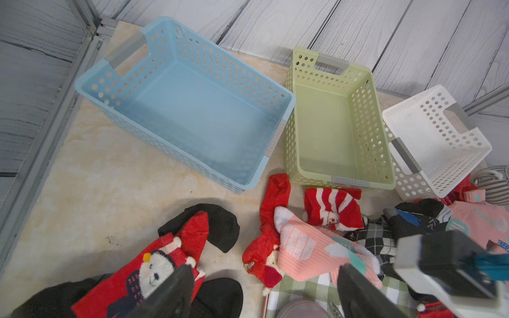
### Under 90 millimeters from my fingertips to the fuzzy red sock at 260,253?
Nope

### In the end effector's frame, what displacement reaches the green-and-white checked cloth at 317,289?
The green-and-white checked cloth is 98 millimeters right, 229 millimeters down and 126 millimeters forward.

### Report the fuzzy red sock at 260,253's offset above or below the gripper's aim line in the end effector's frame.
In the gripper's frame, the vertical correction needed to align with the fuzzy red sock at 260,253 is 149 millimeters down.

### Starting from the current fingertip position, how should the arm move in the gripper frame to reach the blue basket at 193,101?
I'd say 144 millimeters left, 36 millimeters up and 339 millimeters forward.

